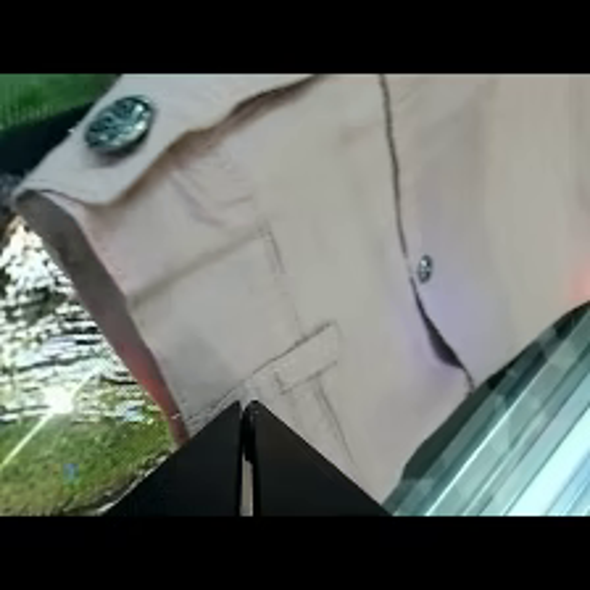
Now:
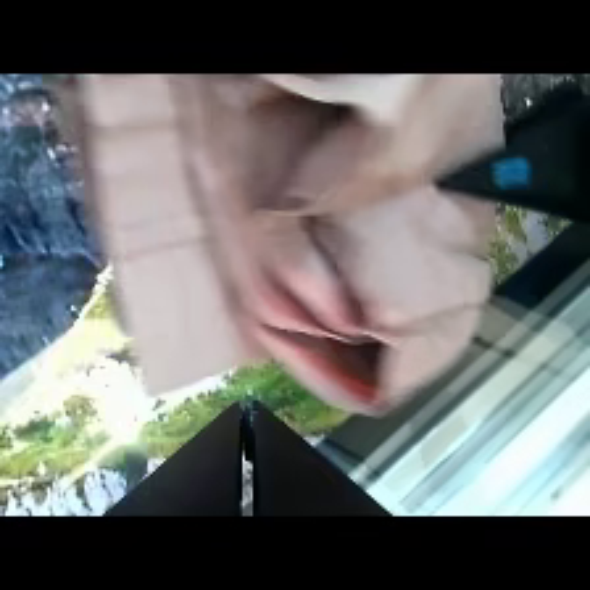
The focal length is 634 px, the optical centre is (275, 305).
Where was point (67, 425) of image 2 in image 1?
out of view
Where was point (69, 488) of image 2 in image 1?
out of view
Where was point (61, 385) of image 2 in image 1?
out of view
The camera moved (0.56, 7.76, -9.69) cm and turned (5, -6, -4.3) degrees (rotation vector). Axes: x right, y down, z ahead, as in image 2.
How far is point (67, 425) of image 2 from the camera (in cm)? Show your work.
Same point in image 1: out of view, so can't triangulate
Depth by eye: about 30.7 cm
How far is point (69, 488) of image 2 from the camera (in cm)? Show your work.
Same point in image 1: out of view, so can't triangulate
Depth by eye: about 31.4 cm
